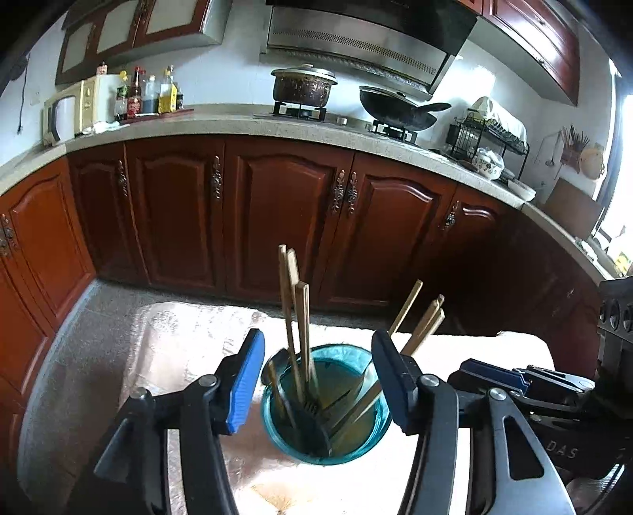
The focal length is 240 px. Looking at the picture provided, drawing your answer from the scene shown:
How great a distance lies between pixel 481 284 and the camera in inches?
39.28

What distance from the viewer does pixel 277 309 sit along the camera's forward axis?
3.603 feet

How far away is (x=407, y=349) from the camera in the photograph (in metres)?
0.163

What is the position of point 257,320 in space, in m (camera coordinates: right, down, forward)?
(-0.083, 0.068, 0.331)

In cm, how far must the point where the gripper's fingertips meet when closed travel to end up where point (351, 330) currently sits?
23.1

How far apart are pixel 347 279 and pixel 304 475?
793 millimetres

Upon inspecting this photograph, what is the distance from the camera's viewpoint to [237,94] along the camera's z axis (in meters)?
0.921

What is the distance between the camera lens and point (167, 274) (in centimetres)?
92.4

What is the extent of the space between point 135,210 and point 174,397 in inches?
37.50

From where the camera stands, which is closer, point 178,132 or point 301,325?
point 301,325

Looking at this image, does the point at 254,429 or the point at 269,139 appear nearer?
the point at 254,429

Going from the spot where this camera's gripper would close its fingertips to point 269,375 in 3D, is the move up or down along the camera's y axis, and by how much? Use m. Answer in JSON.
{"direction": "down", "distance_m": 0.051}

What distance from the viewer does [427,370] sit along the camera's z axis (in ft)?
1.090

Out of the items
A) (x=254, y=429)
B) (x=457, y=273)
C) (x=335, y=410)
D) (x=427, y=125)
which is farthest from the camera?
(x=457, y=273)

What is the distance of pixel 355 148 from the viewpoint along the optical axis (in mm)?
631

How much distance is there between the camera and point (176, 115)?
649 mm

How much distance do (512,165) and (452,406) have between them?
64.92 inches

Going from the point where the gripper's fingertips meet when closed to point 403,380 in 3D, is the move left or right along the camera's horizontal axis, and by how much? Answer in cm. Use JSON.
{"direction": "right", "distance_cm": 3.3}

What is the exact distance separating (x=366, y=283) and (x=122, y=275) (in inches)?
45.51

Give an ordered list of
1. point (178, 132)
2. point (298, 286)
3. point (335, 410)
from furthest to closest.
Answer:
point (178, 132) > point (335, 410) > point (298, 286)

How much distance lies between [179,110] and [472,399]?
4.051 ft

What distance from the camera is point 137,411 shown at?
56 millimetres

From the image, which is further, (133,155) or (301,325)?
(133,155)

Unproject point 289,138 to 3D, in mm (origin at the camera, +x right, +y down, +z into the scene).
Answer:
(-78, -384, 621)

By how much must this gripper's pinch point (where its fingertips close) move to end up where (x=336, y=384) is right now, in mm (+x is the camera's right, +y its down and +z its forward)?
(22, 82, 100)

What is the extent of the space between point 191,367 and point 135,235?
0.814m

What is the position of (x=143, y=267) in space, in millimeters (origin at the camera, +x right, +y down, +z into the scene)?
(-766, -21, 882)
